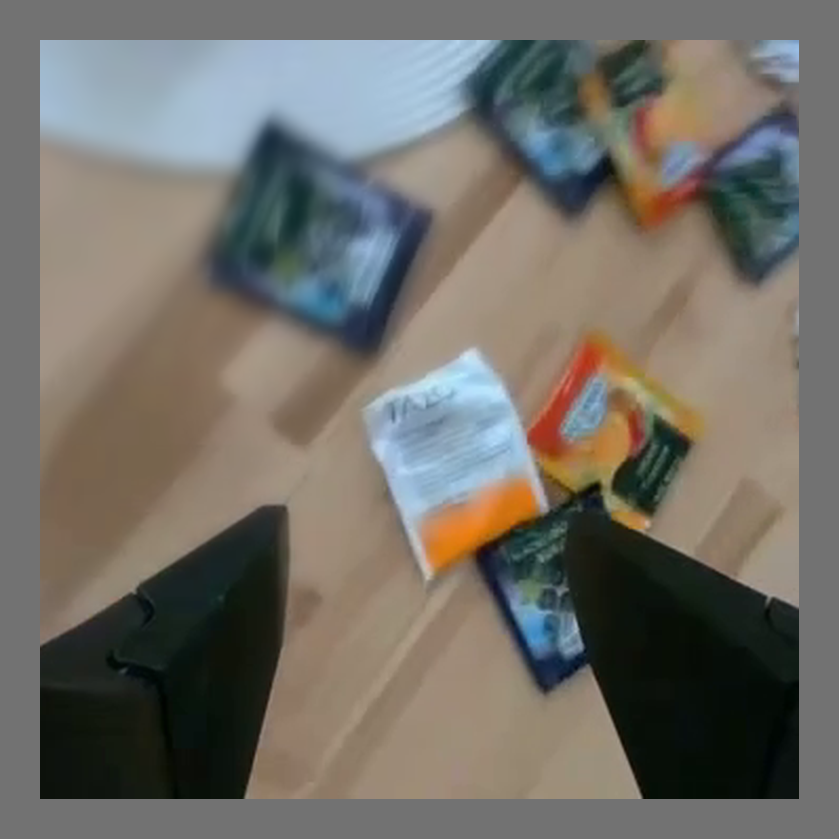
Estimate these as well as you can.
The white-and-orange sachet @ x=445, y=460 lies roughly 6.9 in from the fingertips.
